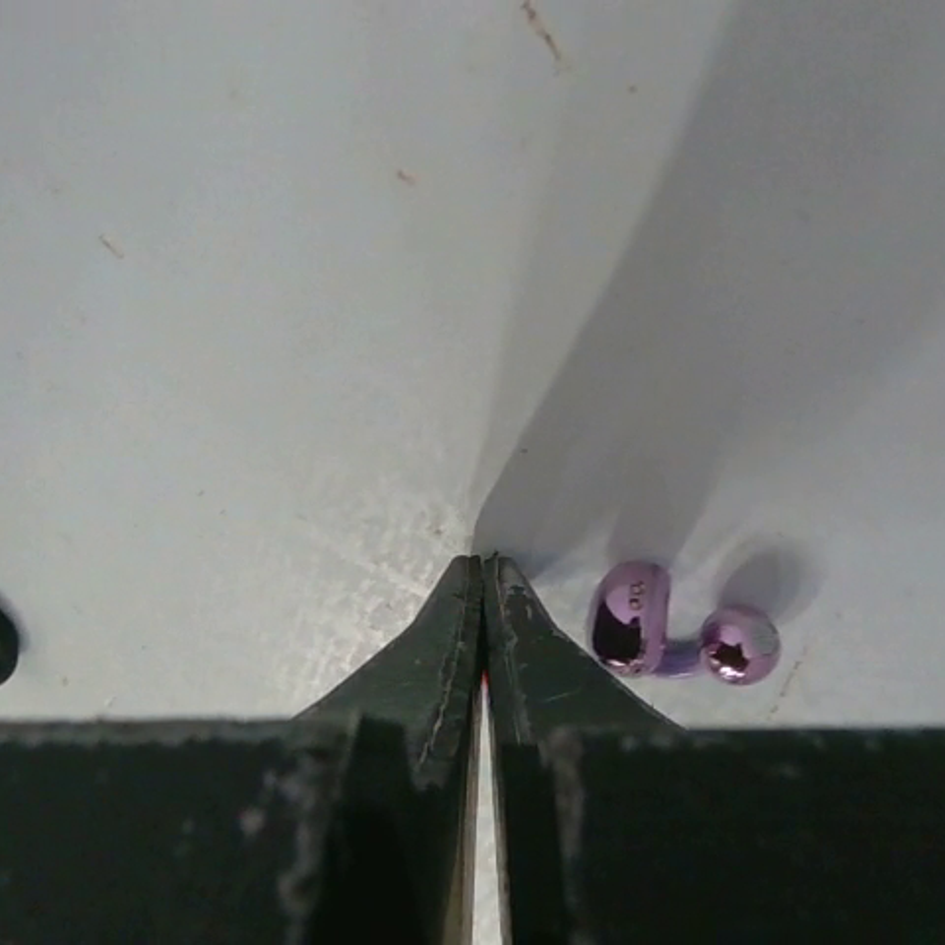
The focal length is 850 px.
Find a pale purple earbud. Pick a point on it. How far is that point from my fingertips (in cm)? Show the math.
Where the fingertips would meet: pixel (484, 573), depth ≈ 14.9 cm
Pale purple earbud: pixel (739, 630), depth ≈ 13.5 cm
Forward = object depth - fingertip depth = 13.5 - 14.9 = -1.4 cm
Right of the fingertips ≈ 4.1 cm
Down from the fingertips ≈ 0.8 cm
Distance = sqrt(forward^2 + right^2 + down^2) = sqrt((-1.4)^2 + 4.1^2 + 0.8^2) = 4.4 cm
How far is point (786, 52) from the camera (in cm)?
9.5
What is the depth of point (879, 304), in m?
0.106
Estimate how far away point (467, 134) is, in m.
0.111
